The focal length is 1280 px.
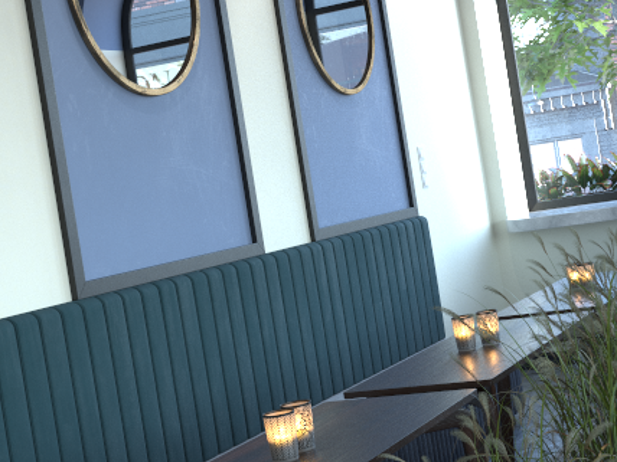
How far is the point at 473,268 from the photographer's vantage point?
7.91 m

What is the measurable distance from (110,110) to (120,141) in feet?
0.40

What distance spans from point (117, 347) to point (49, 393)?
0.38 metres

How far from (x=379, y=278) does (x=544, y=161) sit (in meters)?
2.61

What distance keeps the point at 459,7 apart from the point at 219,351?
3.97 metres

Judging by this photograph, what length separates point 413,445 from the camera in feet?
17.7

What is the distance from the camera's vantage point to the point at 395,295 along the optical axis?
6609mm

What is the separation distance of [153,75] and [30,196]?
2.95 feet

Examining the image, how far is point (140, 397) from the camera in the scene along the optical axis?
458 centimetres

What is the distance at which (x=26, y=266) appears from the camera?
4260 mm

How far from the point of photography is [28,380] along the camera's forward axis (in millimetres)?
4086

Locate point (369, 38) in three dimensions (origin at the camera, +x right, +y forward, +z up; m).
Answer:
(0.33, 6.89, 1.04)

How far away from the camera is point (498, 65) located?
8.51 metres

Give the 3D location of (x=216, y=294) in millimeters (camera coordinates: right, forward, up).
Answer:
(-352, 5099, -246)

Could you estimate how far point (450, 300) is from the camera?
7.49 m

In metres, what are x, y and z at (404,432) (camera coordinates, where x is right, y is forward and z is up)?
(0.24, 3.26, -0.51)

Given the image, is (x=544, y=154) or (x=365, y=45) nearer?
(x=365, y=45)

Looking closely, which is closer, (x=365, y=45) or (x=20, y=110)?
(x=20, y=110)

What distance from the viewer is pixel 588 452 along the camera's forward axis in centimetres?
264

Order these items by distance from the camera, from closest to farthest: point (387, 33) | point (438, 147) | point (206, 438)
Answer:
1. point (206, 438)
2. point (387, 33)
3. point (438, 147)

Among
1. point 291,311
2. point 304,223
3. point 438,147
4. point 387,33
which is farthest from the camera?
point 438,147

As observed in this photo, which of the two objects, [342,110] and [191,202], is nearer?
[191,202]

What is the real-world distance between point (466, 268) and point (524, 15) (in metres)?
1.96
